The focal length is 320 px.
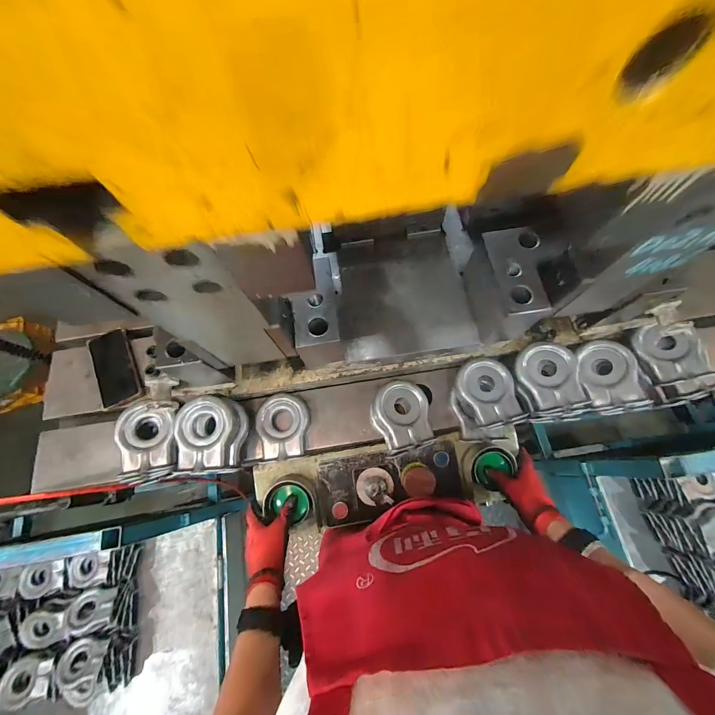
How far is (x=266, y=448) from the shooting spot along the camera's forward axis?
561 mm

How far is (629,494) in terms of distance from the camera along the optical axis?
0.876 m

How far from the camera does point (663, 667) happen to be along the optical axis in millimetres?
168

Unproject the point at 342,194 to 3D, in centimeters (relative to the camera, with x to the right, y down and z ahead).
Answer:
(-0.6, -6.8, 13.0)

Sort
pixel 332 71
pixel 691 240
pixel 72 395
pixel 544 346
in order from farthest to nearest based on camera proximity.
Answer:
1. pixel 72 395
2. pixel 544 346
3. pixel 691 240
4. pixel 332 71

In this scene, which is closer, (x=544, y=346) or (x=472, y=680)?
(x=472, y=680)

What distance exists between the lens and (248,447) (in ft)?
1.902

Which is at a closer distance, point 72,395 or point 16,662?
point 72,395

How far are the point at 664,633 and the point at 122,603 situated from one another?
1083mm

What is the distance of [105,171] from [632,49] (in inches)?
6.76

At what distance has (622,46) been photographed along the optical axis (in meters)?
0.095

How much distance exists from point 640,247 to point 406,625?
1.241 ft

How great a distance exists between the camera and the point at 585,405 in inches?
20.73

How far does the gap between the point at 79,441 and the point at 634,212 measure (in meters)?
0.843

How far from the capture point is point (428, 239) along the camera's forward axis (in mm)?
541

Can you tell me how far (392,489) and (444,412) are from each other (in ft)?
0.559

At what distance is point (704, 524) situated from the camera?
28.81 inches

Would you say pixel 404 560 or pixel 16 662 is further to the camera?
pixel 16 662

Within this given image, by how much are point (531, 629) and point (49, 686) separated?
1085mm

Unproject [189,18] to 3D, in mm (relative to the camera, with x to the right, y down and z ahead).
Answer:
(-40, -81, 75)

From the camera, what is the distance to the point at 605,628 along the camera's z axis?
187mm

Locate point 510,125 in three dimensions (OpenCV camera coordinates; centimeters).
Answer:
(5.4, -8.3, 11.2)

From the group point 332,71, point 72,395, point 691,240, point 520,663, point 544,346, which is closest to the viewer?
point 332,71
